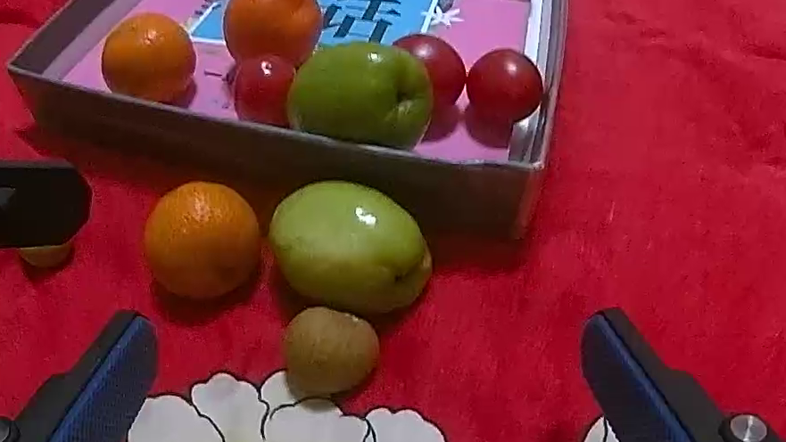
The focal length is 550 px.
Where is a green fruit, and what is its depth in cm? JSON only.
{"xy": [346, 246], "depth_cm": 15.3}
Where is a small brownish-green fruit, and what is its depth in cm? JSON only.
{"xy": [332, 351], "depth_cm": 14.4}
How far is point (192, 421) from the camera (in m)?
0.142
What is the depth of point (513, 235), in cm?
17.6
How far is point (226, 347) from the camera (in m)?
0.159
